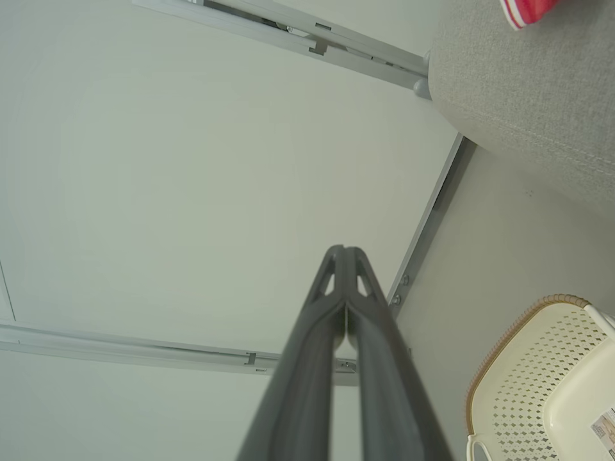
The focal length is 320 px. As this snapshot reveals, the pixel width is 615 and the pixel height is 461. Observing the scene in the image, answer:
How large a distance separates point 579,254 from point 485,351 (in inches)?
11.59

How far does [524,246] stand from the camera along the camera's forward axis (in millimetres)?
599

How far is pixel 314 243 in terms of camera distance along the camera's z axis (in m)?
0.938

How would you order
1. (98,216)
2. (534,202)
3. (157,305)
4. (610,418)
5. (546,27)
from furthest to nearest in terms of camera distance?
1. (157,305)
2. (98,216)
3. (534,202)
4. (610,418)
5. (546,27)

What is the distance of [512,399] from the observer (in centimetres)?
46.9

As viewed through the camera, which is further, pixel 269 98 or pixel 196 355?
pixel 196 355

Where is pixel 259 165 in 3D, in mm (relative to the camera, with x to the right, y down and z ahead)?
(-122, -168, 827)

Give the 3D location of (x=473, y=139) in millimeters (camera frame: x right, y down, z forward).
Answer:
(214, -117, 388)

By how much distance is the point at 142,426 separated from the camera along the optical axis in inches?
33.06

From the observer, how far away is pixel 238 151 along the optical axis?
809mm

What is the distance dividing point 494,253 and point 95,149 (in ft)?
3.228

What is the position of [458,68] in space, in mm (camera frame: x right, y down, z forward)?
(172, -185, 342)

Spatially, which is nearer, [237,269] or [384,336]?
[384,336]

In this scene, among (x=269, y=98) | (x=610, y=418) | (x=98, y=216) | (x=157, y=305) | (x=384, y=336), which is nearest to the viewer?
(x=384, y=336)

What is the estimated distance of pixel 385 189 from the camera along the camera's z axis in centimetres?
86.3

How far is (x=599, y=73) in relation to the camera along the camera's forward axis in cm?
16.7

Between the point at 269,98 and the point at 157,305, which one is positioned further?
the point at 157,305

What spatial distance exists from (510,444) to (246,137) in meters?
0.806

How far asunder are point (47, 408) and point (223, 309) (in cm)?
49.9

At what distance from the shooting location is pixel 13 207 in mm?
864

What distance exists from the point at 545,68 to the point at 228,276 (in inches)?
35.93

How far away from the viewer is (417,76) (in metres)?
0.731

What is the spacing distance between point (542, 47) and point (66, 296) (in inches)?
48.93
